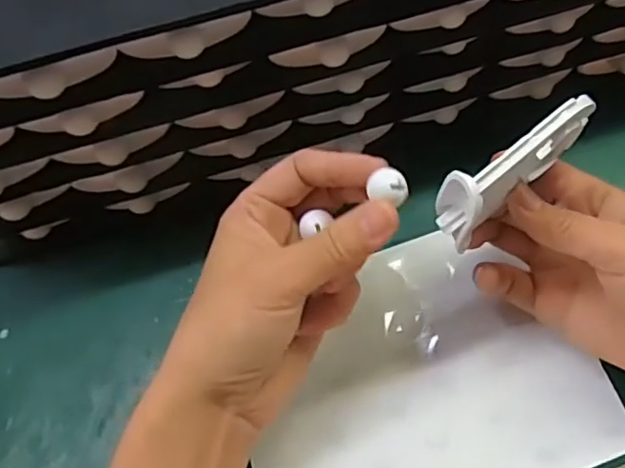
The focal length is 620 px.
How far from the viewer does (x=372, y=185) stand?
25.2cm

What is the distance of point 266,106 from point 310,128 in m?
0.04

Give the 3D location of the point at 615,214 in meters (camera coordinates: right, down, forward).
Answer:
(0.136, -0.009, 0.260)

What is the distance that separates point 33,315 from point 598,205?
0.987ft

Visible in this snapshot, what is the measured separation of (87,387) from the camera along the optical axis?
341 millimetres

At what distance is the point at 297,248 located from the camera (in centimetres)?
24.8

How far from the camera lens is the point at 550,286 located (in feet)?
0.94

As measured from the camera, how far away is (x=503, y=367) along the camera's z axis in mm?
301

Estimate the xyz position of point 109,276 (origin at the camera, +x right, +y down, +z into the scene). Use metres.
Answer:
(-0.108, 0.022, 0.363)

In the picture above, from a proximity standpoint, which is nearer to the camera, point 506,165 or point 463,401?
point 506,165

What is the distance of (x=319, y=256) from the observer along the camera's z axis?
24.7 centimetres

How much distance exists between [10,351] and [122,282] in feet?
0.21

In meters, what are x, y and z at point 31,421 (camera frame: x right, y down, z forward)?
(-0.134, 0.090, 0.338)

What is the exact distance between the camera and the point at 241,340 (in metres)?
0.24

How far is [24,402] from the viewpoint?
0.34 metres

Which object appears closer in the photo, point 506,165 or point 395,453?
point 506,165

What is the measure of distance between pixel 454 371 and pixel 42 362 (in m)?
0.21

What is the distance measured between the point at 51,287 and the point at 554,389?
10.77 inches

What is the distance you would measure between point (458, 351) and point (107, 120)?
0.668ft

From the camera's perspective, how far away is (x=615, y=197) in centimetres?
26.5
